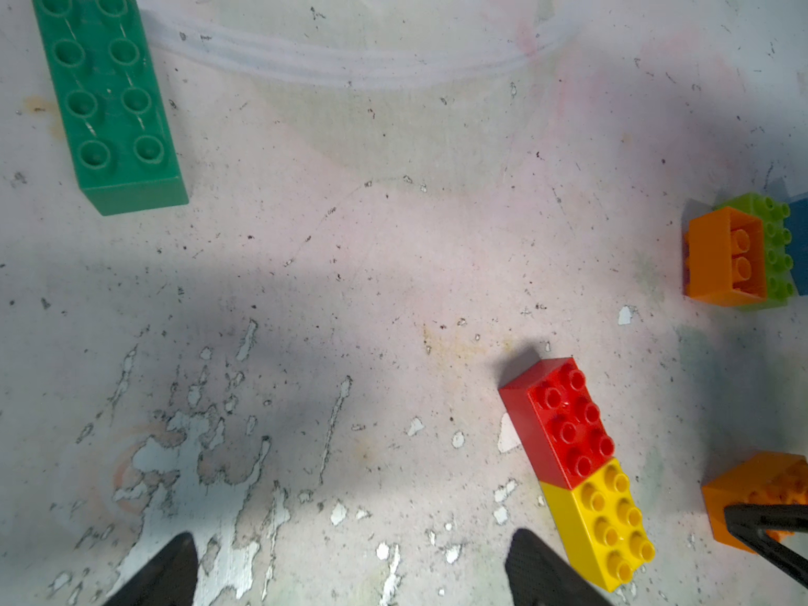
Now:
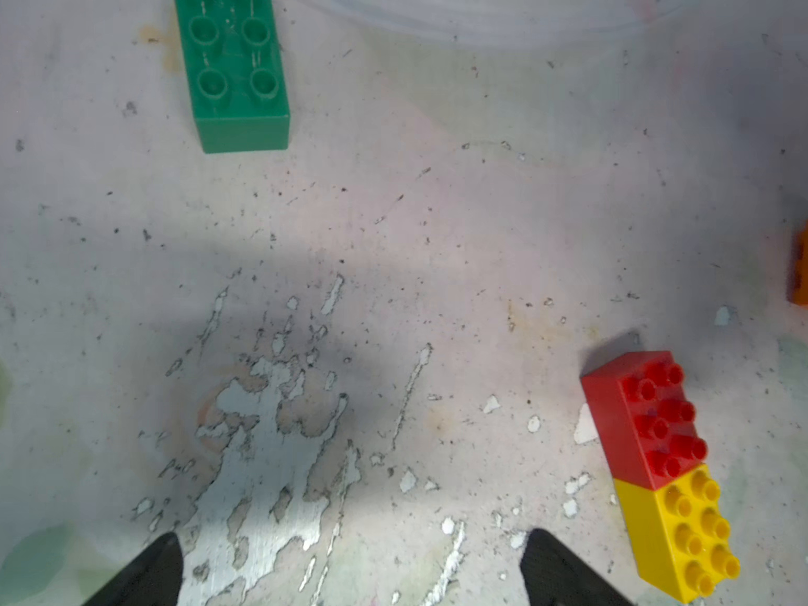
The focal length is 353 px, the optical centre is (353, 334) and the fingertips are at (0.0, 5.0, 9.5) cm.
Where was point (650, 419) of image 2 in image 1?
[559, 424]
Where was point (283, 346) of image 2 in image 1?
[200, 397]
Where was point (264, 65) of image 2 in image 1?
[148, 131]
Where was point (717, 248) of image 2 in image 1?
[614, 254]
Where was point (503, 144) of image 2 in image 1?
[404, 178]
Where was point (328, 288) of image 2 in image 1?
[242, 334]
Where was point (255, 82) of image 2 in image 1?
[139, 149]
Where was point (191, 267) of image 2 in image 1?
[96, 330]
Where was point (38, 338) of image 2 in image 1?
out of view
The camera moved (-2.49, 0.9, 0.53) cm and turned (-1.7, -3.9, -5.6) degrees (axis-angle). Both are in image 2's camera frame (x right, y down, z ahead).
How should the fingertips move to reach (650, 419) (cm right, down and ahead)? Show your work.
Match in image 1: (559, 424)
Lens distortion: small
With the camera's turn undone = (559, 424) rotated by (1.7, 3.9, 5.6) degrees = (581, 438)
Disparity in x = 581 - 650 = -69 px
Pixels from centre = 581 - 353 = 228 px
Depth = (focal length * move right - pixels from centre * move ahead) / disparity = (353 * (-2.49) - 228 * 0.53) / (-69) = (-878.97 - 120.84) / (-69) = -999.81 / (-69) = 14.5 cm
Right of the camera ≈ 12.3 cm
Down from the camera ≈ 3.2 cm
Offset = (right, down, depth) - fingertips = (12.3, 3.2, 14.5) - (0.0, 5.0, 9.5) = (12.3, -1.8, 5.0) cm
Between the fingers? no
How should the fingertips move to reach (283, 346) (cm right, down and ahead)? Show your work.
Match in image 1: (200, 397)
Lens distortion: small
With the camera's turn undone = (200, 397) rotated by (1.7, 3.9, 5.6) degrees = (224, 371)
Disparity in x = 224 - 283 = -59 px
Pixels from centre = 224 - 353 = -129 px
Depth = (focal length * move right - pixels from centre * move ahead) / disparity = (353 * (-2.49) - (-129) * 0.53) / (-59) = (-878.97 - (-68.37)) / (-59) = -810.6 / (-59) = 13.7 cm
Right of the camera = (x - centre x) * depth / focal length = (283 - 353) * 13.7 / 353 = -2.7 cm
Down from the camera = (y - centre y) * depth / focal length = (346 - 334) * 13.7 / 353 = 0.5 cm
Offset = (right, down, depth) - fingertips = (-2.7, 0.5, 13.7) - (0.0, 5.0, 9.5) = (-2.7, -4.5, 4.2) cm
Between the fingers? no
